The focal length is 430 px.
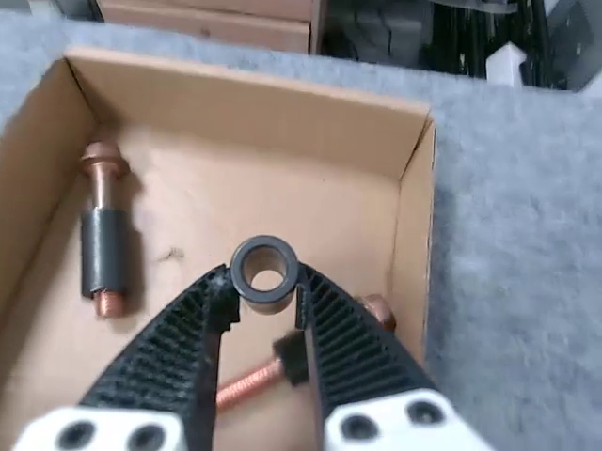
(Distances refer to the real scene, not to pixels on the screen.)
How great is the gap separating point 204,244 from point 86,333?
5.6 centimetres

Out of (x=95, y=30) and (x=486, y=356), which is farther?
(x=95, y=30)

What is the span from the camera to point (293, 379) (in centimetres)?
15.3

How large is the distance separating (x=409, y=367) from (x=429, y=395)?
0.010 metres

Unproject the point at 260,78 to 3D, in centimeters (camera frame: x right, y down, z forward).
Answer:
(-1.5, -5.8, 17.6)

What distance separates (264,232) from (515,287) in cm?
10.7

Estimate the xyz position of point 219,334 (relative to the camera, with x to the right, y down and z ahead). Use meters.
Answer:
(-0.020, 0.030, 0.111)

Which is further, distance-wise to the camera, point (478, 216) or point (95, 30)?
point (95, 30)

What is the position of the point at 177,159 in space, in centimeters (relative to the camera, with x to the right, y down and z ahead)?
(-5.6, -2.8, 19.9)

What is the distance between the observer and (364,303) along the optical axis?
0.166 m

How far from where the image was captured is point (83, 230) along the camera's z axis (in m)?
0.173

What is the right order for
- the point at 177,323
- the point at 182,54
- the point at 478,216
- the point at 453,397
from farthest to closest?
the point at 182,54
the point at 478,216
the point at 453,397
the point at 177,323

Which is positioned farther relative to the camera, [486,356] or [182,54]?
[182,54]

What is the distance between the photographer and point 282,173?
196mm

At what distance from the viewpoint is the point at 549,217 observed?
0.622 ft

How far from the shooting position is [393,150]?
18.3 cm

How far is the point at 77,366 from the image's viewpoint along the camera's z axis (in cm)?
16.0

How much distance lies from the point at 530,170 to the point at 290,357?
5.57 inches

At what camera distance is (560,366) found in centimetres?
16.2

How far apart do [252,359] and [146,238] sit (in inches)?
2.70

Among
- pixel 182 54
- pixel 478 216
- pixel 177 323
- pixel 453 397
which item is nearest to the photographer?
pixel 177 323

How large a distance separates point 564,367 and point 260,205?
13.6 centimetres

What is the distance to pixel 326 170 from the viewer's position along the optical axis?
196 mm
